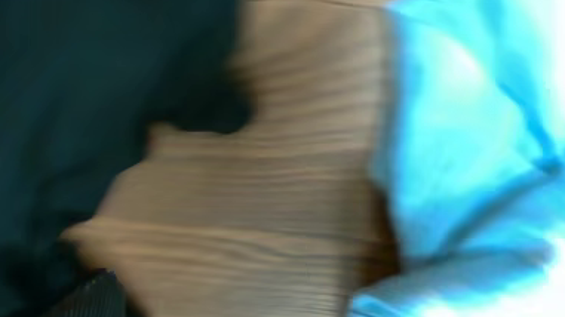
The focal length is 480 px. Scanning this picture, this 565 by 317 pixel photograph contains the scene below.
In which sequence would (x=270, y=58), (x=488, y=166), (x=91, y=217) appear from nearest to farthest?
(x=488, y=166), (x=270, y=58), (x=91, y=217)

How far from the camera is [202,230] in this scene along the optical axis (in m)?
0.280

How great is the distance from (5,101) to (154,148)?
0.235 feet

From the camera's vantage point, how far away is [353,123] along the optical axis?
0.827ft

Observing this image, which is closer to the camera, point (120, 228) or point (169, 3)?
point (169, 3)

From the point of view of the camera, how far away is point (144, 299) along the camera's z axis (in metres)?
0.295

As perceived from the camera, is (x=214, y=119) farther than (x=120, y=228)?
No

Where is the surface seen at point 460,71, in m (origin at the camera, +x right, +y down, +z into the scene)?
(0.089, -0.043, 0.230)

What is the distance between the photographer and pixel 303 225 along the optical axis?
269mm

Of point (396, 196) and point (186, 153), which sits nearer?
point (396, 196)

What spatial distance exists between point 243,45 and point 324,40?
1.66 inches

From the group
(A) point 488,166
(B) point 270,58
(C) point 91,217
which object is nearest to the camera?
(A) point 488,166

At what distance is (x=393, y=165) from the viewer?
24.8 centimetres

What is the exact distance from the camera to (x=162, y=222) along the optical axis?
0.929 ft

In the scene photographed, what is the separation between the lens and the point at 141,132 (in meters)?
0.262

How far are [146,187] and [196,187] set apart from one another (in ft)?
0.093

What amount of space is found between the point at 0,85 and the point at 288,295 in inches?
7.06

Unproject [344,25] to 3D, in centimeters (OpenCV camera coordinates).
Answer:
(3.2, -6.9, 24.3)

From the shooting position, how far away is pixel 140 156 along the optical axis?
0.878ft

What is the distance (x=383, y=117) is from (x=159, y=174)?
12.6 centimetres

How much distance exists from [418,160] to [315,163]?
0.056 metres

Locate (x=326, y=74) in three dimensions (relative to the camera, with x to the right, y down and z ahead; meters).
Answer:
(0.024, -0.044, 0.250)

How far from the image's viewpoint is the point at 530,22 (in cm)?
21.4
